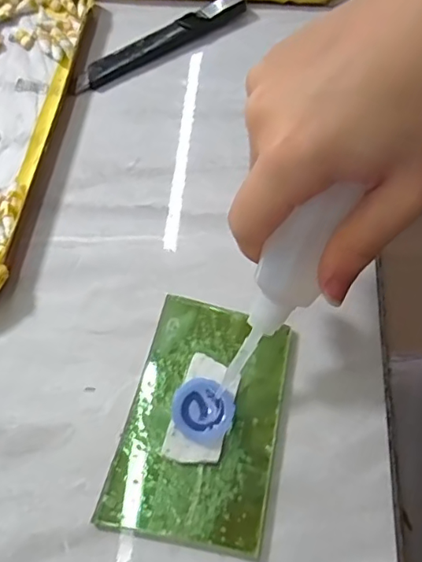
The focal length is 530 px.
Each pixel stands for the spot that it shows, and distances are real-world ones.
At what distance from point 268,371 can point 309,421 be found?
2.9cm

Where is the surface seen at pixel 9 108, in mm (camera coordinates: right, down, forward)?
(-120, -104, 325)

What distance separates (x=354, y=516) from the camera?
0.221m

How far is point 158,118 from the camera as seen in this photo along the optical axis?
32.5 centimetres

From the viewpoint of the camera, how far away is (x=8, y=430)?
9.59 inches

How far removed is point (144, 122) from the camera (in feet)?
1.064

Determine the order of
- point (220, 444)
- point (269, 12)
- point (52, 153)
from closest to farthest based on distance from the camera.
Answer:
point (220, 444) → point (52, 153) → point (269, 12)

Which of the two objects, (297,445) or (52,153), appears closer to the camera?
(297,445)

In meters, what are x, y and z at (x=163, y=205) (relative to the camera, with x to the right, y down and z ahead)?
(-0.025, -0.042, 0.294)

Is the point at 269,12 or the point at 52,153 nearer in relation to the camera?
the point at 52,153

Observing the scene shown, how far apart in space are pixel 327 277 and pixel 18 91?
235 millimetres

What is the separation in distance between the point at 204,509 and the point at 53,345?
4.13 inches

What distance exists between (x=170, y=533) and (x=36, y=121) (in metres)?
0.237

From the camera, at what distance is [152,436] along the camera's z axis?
0.776ft

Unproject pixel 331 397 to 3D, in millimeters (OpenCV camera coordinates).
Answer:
(58, 54, 244)

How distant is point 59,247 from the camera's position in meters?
0.284

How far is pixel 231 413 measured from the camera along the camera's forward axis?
0.768ft

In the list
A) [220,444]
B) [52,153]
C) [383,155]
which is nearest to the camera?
[383,155]

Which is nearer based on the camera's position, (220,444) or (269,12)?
(220,444)

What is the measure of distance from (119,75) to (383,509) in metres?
0.286

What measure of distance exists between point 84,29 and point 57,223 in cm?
14.5

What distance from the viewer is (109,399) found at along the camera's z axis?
9.78 inches

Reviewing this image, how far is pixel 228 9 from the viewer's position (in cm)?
35.2
